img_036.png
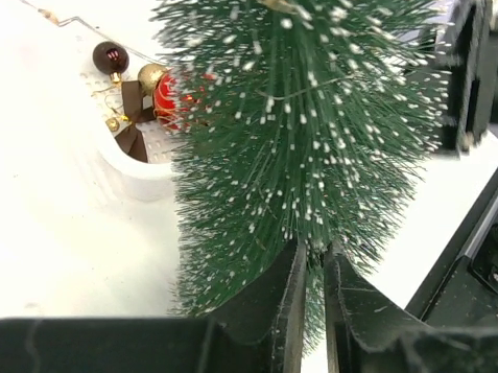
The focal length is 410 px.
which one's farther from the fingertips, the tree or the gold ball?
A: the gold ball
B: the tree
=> A
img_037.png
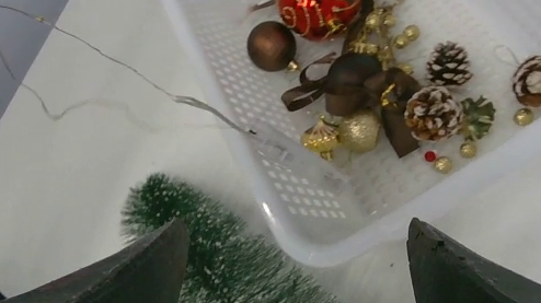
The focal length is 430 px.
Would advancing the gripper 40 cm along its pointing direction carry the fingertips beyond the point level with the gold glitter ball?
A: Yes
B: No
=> A
